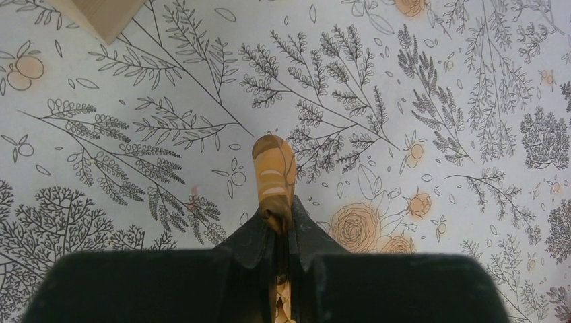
Is the spot at pixel (x=277, y=164) or the spot at pixel (x=64, y=84) the nearer one?
Answer: the spot at pixel (x=277, y=164)
Give the depth of the spot at pixel (x=431, y=225) relative to the camera. [m]
Answer: 0.213 metres
Compare the spot at pixel (x=200, y=98) with the spot at pixel (x=517, y=30): which one is closer to the camera?
Answer: the spot at pixel (x=200, y=98)
What's the depth of the spot at pixel (x=557, y=262) in this frame? [m]
Answer: 0.269 metres
